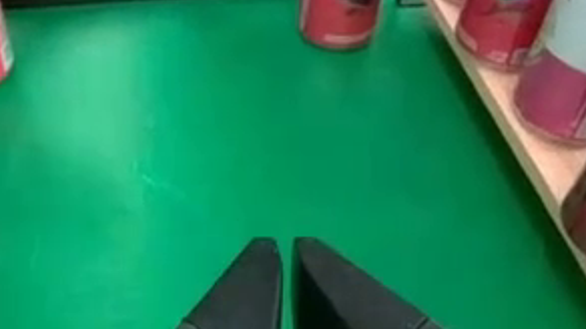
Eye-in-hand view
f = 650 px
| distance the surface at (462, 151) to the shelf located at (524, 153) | 2.2 in |
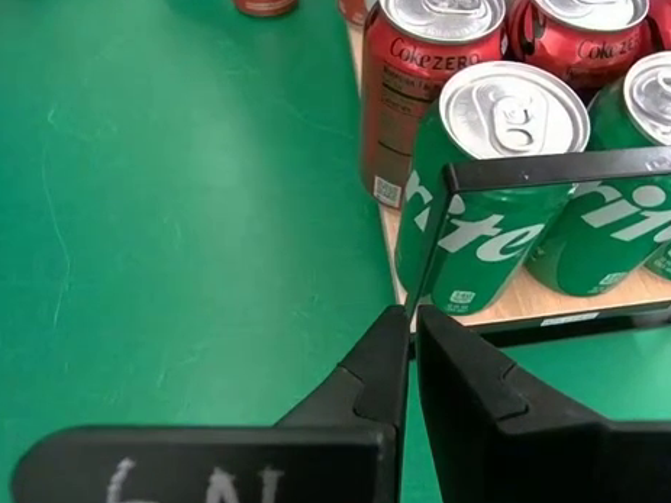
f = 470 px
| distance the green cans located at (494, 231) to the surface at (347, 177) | 7.8 in |
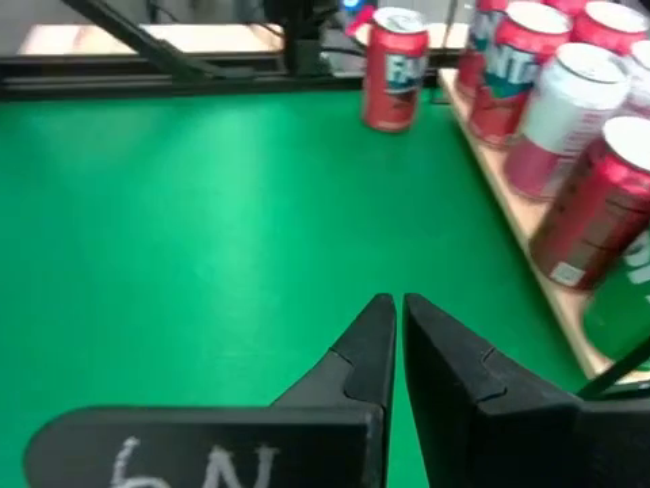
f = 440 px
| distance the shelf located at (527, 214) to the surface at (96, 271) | 14.8 in |
